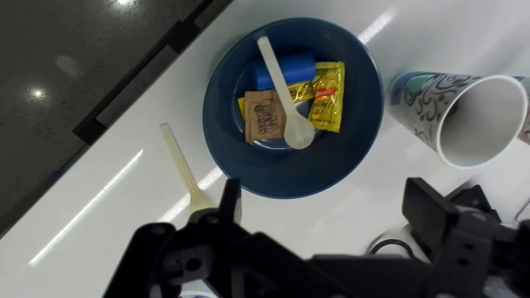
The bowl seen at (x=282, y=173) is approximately 0.171 meters in width.
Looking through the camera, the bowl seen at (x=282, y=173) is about 0.344 meters away.
